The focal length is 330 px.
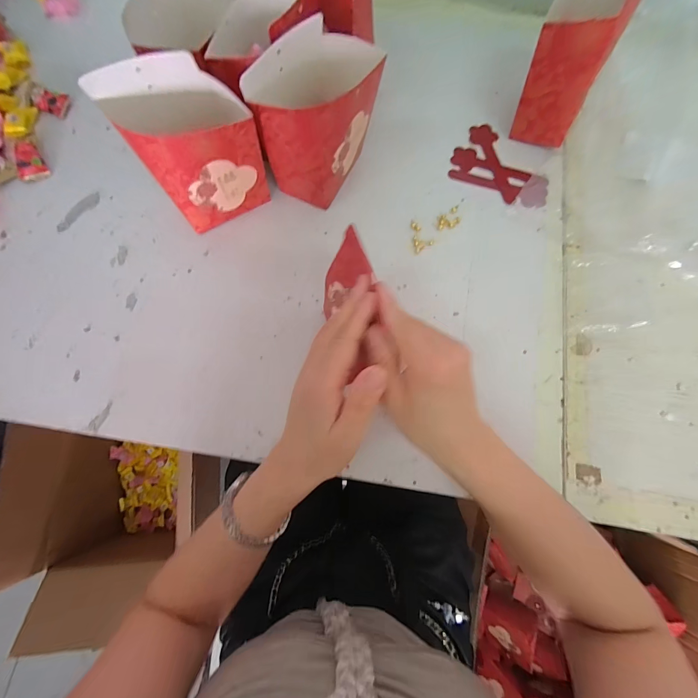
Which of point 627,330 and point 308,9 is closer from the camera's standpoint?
point 308,9

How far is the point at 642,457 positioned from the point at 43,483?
41.65 inches

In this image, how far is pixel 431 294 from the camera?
390 millimetres

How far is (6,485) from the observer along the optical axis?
0.633 metres

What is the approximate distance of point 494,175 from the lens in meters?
0.431

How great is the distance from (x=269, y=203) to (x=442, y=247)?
22.7cm

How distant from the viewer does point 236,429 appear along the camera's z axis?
35.2cm

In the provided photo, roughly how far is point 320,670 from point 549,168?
57.9cm

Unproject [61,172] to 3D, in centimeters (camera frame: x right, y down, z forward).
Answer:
(-37.7, -23.2, 42.9)

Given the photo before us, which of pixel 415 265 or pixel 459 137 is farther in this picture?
pixel 459 137

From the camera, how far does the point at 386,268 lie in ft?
1.304

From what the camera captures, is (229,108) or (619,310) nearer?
(229,108)

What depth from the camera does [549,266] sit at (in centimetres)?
39.6

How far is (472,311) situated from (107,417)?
1.397 feet

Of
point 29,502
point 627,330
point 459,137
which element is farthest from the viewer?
point 29,502

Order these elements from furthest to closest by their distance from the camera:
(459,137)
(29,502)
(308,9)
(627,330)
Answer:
1. (29,502)
2. (459,137)
3. (627,330)
4. (308,9)

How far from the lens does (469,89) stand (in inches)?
18.28

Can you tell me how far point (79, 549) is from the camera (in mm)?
801

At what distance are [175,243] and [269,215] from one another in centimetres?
12.1

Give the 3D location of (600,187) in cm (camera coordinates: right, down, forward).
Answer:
(31.4, -20.2, 40.9)

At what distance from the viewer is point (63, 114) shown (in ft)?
1.464

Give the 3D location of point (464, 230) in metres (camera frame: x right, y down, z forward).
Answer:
(0.144, -0.147, 0.406)

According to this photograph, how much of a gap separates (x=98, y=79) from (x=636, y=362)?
0.598 meters
